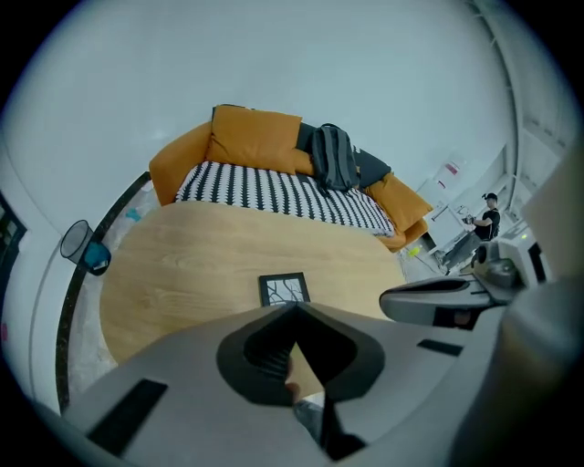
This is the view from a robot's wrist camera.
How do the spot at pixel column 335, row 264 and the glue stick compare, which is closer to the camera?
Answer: Not found.
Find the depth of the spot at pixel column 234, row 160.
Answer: 66.3cm.
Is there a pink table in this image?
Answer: No.
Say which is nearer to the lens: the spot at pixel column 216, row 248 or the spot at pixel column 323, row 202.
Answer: The spot at pixel column 216, row 248.
